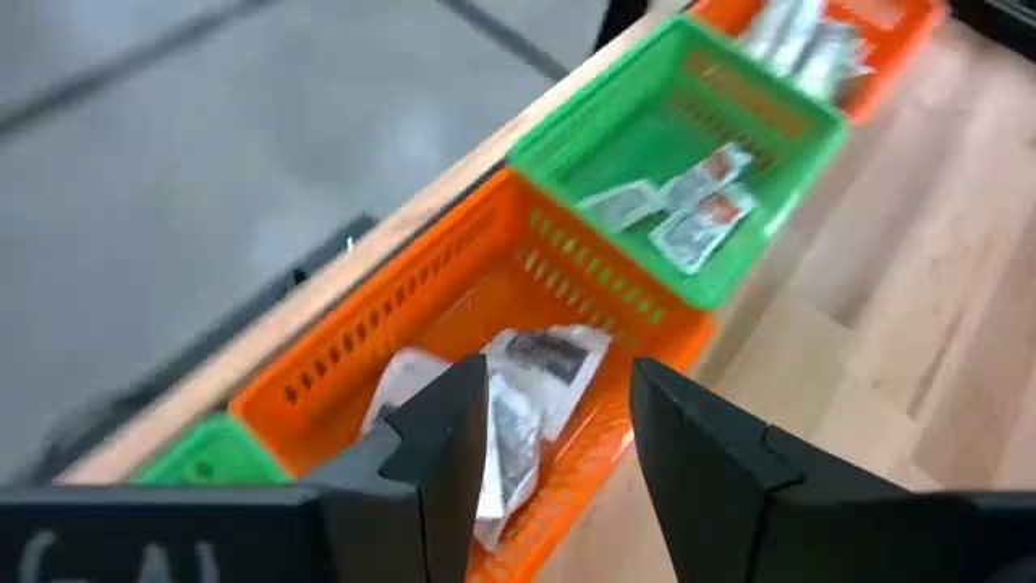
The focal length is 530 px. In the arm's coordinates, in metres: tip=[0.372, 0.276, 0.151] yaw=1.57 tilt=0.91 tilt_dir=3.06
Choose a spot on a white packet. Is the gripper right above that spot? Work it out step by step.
White packet: pixel (688, 235)
Where the gripper would land: (517, 499)
Offset right in the image ≈ 0.093 m
Offset up in the image ≈ 0.137 m
Image right, in the arm's axes = (cos(yaw), sin(yaw)) = (cos(1.57), sin(1.57)) = (0.001, 1.000)
Image up, in the arm's axes = (-sin(yaw), cos(yaw)) = (-1.000, 0.001)
Move = offset right × image right + offset up × image up = 0.093 × (0.001, 1.000) + 0.137 × (-1.000, 0.001) = (-0.137, 0.093) m
Target = tip + move = (0.372, 0.276) + (-0.137, 0.093) = (0.235, 0.369) m
Distance to move = √((-0.137)² + 0.093²) = 0.166 m
Lined up (within 0.02 m)? 0.166 ≥ 0.02, so no
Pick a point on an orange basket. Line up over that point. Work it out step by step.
Orange basket: pixel (509, 266)
Where the gripper would land: (517, 499)
Offset right in the image ≈ -0.005 m
Offset up in the image ≈ 0.112 m
Image right, in the arm's axes = (cos(yaw), sin(yaw)) = (cos(1.57), sin(1.57)) = (0.001, 1.000)
Image up, in the arm's axes = (-sin(yaw), cos(yaw)) = (-1.000, 0.001)
Move = offset right × image right + offset up × image up = -0.005 × (0.001, 1.000) + 0.112 × (-1.000, 0.001) = (-0.112, -0.005) m
Target = tip + move = (0.372, 0.276) + (-0.112, -0.005) = (0.260, 0.271) m
Distance to move = √((-0.112)² + (-0.005)²) = 0.112 m
Lined up to begin with (within 0.02 m)? 0.112 ≥ 0.02, so no
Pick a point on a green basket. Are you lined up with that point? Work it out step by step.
Green basket: pixel (685, 97)
Where the gripper would land: (517, 499)
Offset right in the image ≈ 0.099 m
Offset up in the image ≈ 0.225 m
Image right, in the arm's axes = (cos(yaw), sin(yaw)) = (cos(1.57), sin(1.57)) = (0.001, 1.000)
Image up, in the arm's axes = (-sin(yaw), cos(yaw)) = (-1.000, 0.001)
Move = offset right × image right + offset up × image up = 0.099 × (0.001, 1.000) + 0.225 × (-1.000, 0.001) = (-0.225, 0.099) m
Target = tip + move = (0.372, 0.276) + (-0.225, 0.099) = (0.147, 0.375) m
Distance to move = √((-0.225)² + 0.099²) = 0.246 m
Lined up (within 0.02 m)? 0.246 ≥ 0.02, so no
